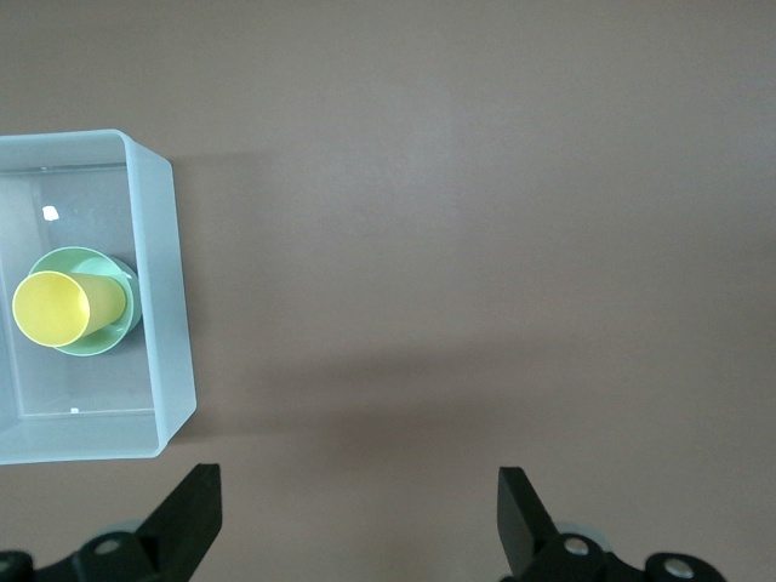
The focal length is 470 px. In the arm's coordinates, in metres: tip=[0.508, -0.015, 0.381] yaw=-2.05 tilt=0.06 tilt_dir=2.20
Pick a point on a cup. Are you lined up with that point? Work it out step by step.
Cup: pixel (61, 308)
Spot straight below the gripper: (392, 301)
Error right in the picture ≈ -0.332 m
Error up in the picture ≈ 0.014 m
Picture right, in the arm's axes = (cos(yaw), sin(yaw)) = (cos(-2.05), sin(-2.05)) = (-0.461, -0.887)
Picture up, in the arm's axes = (-sin(yaw), cos(yaw)) = (0.887, -0.461)
Move = error right × picture right + error up × picture up = -0.332 × (-0.461, -0.887) + 0.014 × (0.887, -0.461) = (0.165, 0.288) m
Target = tip + move = (0.508, -0.015) + (0.165, 0.288) = (0.673, 0.273) m
Length of the move = √(0.165² + 0.288²) = 0.332 m
Lined up (within 0.02 m)? 0.332 ≥ 0.02, so no
